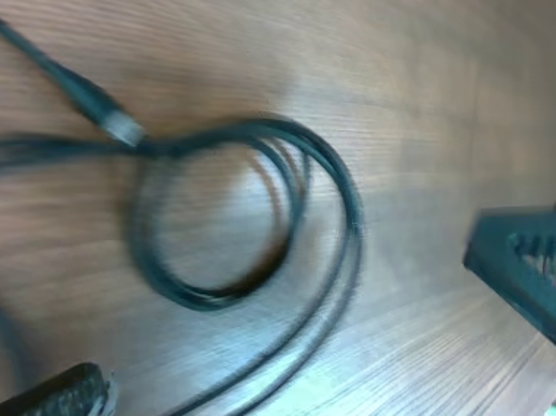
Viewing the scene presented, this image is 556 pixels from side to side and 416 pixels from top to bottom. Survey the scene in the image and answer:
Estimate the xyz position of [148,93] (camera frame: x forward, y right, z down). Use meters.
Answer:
(0.183, -0.046, -0.042)

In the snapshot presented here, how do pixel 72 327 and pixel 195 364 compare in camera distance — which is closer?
pixel 72 327

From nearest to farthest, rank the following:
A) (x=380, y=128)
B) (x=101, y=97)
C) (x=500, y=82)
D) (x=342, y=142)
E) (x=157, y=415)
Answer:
(x=101, y=97) < (x=157, y=415) < (x=342, y=142) < (x=380, y=128) < (x=500, y=82)

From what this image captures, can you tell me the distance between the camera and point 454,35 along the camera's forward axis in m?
0.340

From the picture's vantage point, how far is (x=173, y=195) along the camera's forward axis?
0.638 ft

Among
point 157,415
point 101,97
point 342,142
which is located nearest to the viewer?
point 101,97

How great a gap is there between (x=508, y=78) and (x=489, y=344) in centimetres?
26.8

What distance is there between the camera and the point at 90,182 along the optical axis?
17.2cm

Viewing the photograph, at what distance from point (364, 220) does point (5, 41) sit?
19.7 centimetres

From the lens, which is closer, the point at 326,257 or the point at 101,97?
the point at 101,97

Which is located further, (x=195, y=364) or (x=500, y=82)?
(x=500, y=82)

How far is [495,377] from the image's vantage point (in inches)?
19.48

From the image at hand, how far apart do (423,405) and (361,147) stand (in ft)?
0.754

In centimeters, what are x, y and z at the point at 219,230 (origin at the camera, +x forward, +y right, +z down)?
(21.2, -2.5, 1.0)

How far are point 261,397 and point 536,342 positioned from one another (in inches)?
20.21

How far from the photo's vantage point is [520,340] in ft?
1.779

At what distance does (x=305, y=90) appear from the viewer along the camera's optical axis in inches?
9.43

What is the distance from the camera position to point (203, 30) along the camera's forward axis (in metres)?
0.196

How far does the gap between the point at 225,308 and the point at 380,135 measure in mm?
144

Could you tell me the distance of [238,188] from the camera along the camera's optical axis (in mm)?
216

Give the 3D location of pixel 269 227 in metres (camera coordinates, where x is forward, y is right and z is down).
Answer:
(0.232, -0.004, 0.010)

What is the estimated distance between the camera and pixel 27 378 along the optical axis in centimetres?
16.4

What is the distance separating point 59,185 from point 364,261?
0.182m
